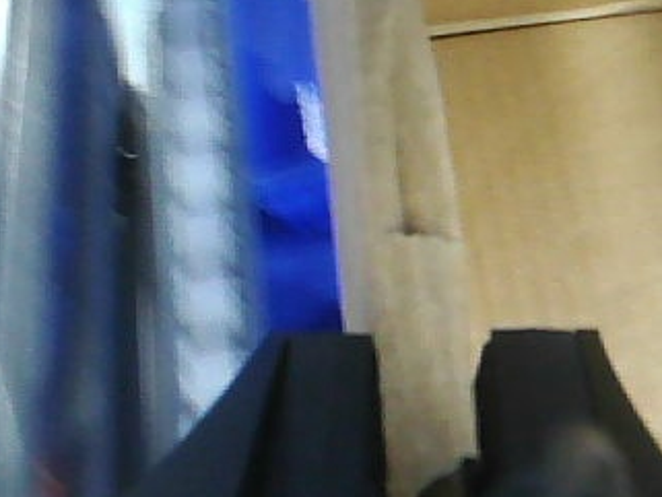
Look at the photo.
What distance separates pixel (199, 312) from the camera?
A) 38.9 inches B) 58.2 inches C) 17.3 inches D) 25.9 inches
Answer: C)
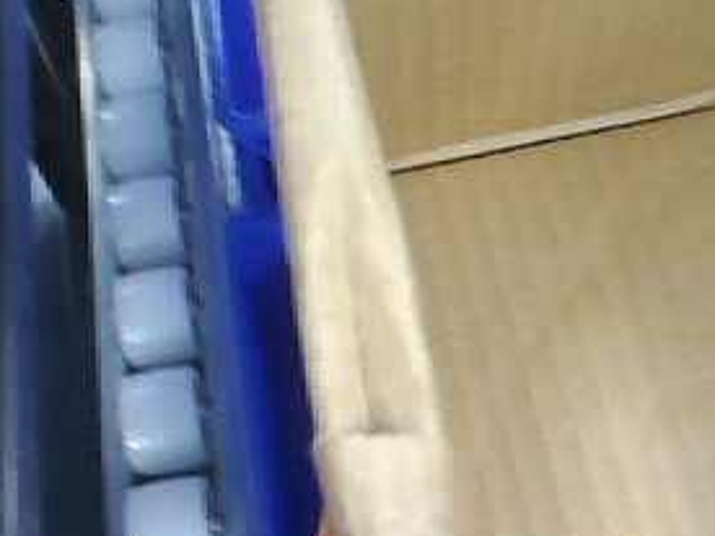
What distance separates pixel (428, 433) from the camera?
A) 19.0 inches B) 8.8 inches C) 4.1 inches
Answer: C)
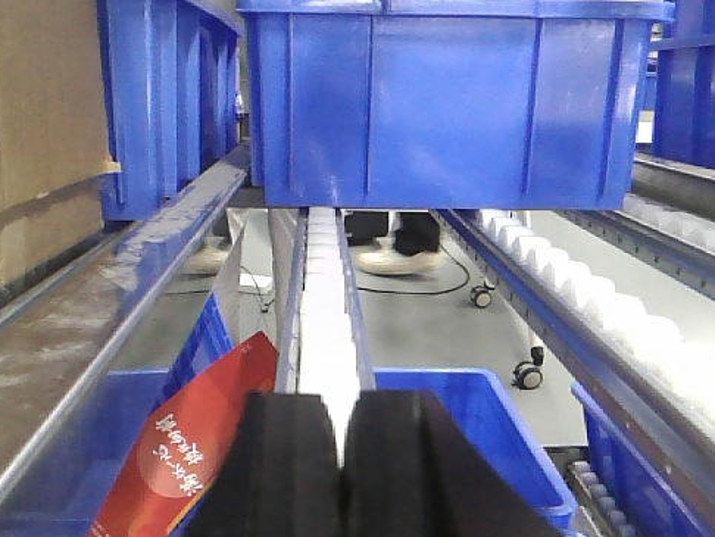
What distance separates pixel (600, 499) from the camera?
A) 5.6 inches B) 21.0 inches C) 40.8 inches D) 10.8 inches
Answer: C)
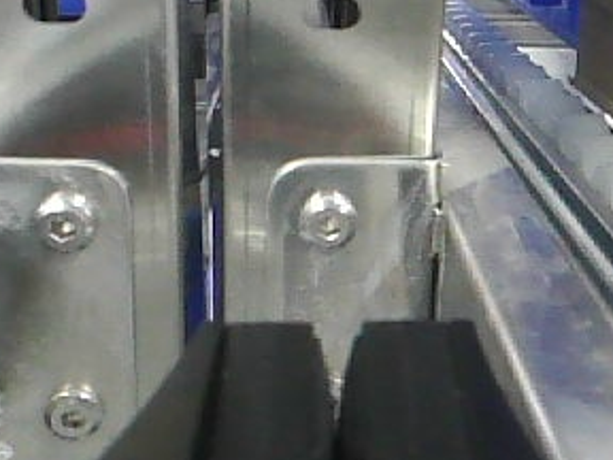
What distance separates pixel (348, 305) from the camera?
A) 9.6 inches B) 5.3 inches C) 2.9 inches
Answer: A)
